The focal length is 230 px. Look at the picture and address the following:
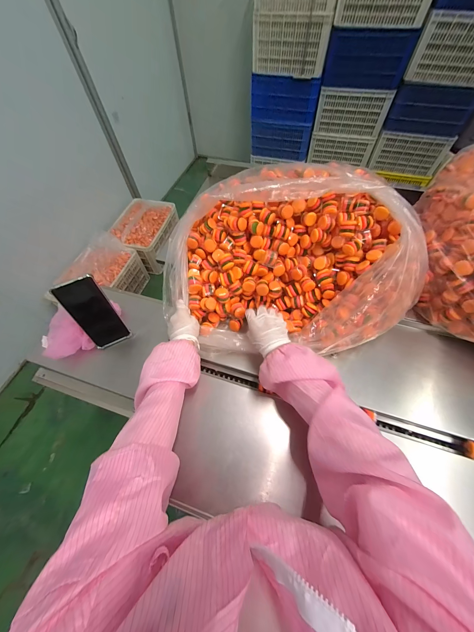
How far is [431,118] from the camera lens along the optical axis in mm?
1456

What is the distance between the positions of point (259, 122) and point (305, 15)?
567 mm

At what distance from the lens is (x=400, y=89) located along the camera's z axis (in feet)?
4.635

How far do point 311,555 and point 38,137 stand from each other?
1879mm

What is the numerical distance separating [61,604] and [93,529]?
55 mm

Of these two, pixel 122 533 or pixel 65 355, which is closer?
pixel 122 533

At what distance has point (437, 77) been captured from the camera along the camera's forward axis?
1.322 meters

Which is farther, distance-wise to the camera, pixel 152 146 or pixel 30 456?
pixel 152 146

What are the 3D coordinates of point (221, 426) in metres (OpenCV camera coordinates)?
(-0.031, 0.228, 0.470)

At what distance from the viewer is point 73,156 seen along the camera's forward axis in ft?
4.539

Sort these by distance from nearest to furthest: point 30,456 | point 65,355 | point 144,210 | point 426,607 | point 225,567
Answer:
1. point 426,607
2. point 225,567
3. point 65,355
4. point 30,456
5. point 144,210

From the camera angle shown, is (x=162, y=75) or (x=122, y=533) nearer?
(x=122, y=533)

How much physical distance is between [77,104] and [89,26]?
0.355 meters

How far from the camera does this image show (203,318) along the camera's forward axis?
57.6 centimetres

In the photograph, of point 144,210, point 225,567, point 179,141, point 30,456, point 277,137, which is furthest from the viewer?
point 179,141

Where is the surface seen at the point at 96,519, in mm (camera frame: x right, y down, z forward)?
(-146, 212, 239)

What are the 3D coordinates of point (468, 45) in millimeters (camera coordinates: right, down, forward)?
(1207, -1412, 1193)

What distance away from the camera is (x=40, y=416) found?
1.221m

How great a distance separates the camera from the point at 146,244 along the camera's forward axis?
58.23 inches

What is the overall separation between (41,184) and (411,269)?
5.893 ft

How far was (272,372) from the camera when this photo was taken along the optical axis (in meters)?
0.397

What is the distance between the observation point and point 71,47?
1144 mm

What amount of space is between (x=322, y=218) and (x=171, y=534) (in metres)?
0.599
